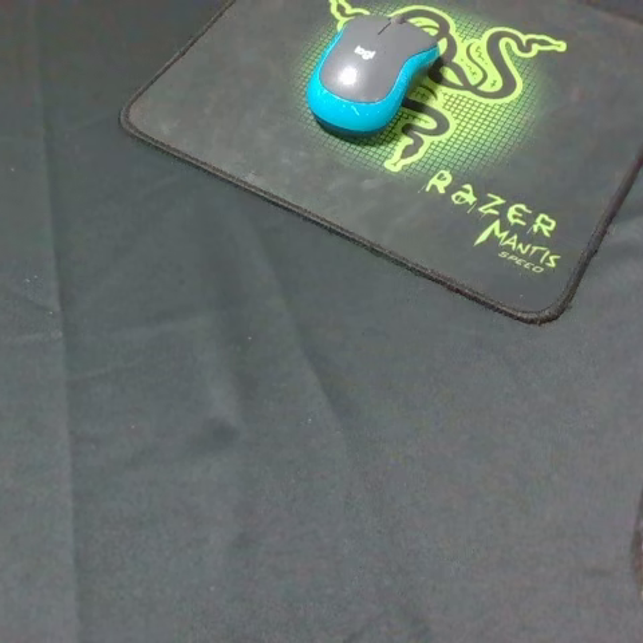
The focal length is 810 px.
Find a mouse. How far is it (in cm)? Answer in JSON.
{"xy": [378, 56], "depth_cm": 44.6}
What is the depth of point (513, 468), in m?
0.36
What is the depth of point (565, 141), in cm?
46.5
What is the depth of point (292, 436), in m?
0.37
